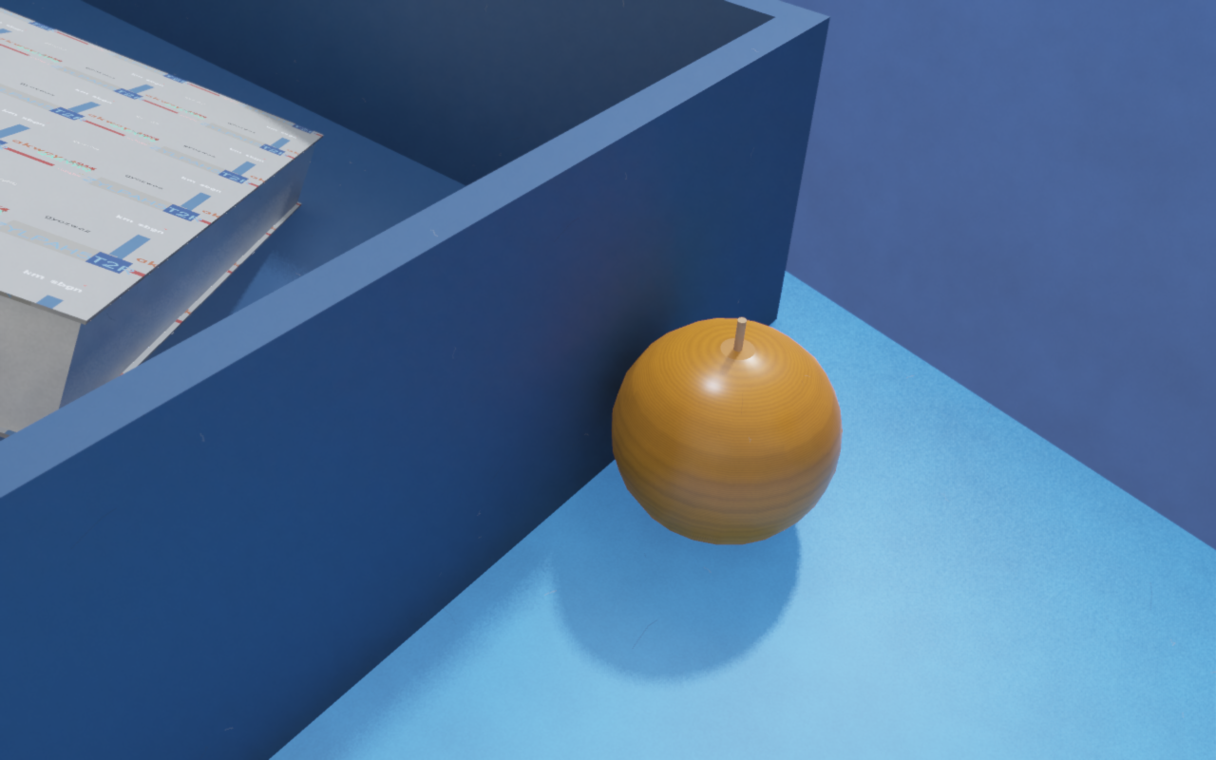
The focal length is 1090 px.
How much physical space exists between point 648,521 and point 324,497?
123 mm

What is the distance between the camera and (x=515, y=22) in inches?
16.29

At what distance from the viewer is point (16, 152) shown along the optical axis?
29.4cm

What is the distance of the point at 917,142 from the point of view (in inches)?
32.08

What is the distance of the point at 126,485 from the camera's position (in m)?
0.20

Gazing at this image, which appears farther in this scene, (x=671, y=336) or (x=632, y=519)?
(x=632, y=519)

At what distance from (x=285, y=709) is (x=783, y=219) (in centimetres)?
22.9

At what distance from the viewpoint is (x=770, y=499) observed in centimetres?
29.9

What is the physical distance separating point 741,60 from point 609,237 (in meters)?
0.07

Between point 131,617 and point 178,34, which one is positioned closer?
point 131,617

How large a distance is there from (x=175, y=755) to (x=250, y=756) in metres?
0.03

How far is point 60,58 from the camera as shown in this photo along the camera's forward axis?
0.40 m

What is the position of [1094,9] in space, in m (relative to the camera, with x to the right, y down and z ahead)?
(0.299, -0.228, 0.670)

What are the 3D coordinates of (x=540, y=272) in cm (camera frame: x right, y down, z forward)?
(-1.7, -2.7, 27.6)

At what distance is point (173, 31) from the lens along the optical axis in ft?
1.88

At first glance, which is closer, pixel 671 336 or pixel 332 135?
pixel 671 336

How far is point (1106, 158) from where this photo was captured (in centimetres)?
70.2

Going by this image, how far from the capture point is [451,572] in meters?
0.31

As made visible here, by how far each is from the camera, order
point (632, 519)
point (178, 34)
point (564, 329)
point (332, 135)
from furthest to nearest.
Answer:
point (178, 34) → point (332, 135) → point (632, 519) → point (564, 329)

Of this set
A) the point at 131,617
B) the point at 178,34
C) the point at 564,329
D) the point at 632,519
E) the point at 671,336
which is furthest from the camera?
the point at 178,34

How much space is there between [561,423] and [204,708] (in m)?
0.12

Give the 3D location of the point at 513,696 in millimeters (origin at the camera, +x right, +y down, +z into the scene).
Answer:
(-25, 84, 291)

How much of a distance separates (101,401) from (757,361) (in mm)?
171
